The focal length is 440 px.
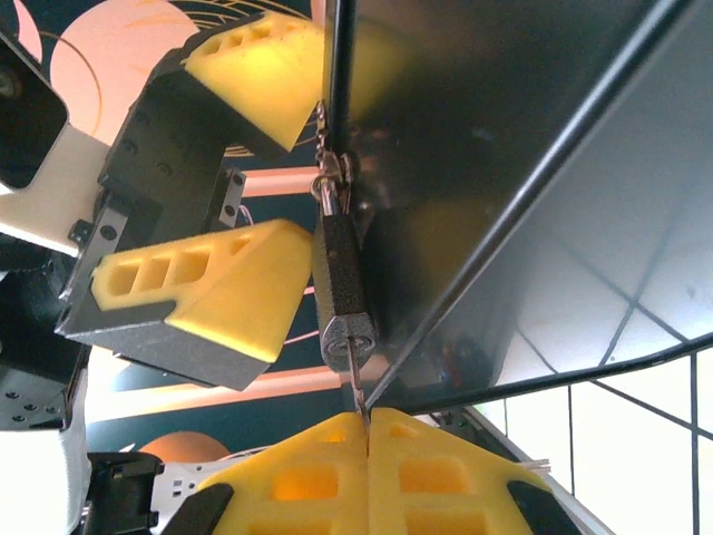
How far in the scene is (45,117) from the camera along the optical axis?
0.482 ft

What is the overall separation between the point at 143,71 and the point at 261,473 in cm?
78.7

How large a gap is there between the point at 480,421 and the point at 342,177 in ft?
1.39

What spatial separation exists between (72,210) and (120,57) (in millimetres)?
667

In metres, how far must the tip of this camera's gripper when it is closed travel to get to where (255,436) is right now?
0.74

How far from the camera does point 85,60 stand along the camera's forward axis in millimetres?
680

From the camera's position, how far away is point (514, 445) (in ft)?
1.36

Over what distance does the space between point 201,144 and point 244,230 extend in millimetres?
104

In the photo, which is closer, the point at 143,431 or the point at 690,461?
the point at 690,461

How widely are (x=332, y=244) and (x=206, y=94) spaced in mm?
120

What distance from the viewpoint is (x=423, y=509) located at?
0.189 feet

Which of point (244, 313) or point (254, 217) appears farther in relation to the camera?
point (254, 217)

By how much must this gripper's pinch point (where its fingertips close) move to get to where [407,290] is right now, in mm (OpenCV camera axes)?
(9, -31, -2)

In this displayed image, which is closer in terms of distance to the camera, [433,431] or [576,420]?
[433,431]

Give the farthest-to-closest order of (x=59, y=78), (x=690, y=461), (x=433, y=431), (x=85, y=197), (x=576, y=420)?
(x=59, y=78) > (x=576, y=420) > (x=690, y=461) > (x=85, y=197) > (x=433, y=431)

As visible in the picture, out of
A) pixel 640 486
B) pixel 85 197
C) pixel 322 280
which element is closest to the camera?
pixel 322 280

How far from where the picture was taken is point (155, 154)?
0.18m

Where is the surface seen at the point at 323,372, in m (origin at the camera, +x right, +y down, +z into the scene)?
(-0.058, 0.179, 0.783)

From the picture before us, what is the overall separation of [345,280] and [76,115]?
76.7 centimetres

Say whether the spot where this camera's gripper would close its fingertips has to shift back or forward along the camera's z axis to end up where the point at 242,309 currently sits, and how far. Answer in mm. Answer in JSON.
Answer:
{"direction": "forward", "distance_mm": 22}

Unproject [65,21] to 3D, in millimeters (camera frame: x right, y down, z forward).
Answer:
(-448, -385, 671)

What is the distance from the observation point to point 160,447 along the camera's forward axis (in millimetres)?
674

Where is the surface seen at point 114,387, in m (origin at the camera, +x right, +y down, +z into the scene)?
(-0.402, 0.191, 0.725)

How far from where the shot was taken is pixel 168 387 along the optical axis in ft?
2.42

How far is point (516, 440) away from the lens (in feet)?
1.34

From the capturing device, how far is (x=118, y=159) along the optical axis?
6.50 inches

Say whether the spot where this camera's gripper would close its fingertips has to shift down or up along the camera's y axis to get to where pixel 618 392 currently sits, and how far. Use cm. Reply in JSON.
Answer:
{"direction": "down", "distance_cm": 4.1}
